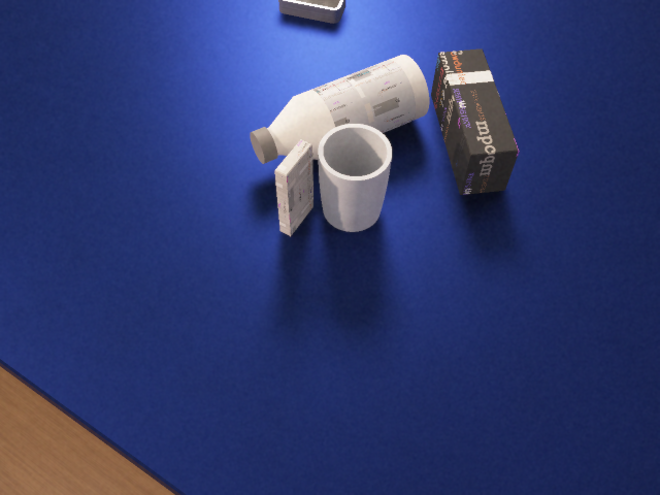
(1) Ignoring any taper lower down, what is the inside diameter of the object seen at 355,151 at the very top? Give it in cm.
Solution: 5.1
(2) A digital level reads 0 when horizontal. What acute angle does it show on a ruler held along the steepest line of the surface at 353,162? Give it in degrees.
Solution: 87
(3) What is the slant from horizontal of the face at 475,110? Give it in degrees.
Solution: 0
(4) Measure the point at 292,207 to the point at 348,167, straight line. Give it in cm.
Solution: 7.0
